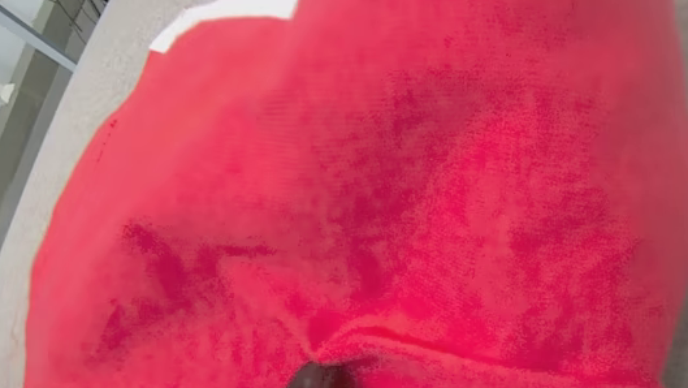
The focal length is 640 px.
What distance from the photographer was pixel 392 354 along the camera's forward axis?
8.3cm

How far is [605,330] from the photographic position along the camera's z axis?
0.07 m

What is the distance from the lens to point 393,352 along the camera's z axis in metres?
0.08

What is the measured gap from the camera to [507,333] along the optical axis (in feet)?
0.25

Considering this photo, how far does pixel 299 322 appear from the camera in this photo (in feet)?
0.31

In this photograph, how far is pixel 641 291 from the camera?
71mm

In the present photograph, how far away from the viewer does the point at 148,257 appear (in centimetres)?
10.4

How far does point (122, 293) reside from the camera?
106 millimetres
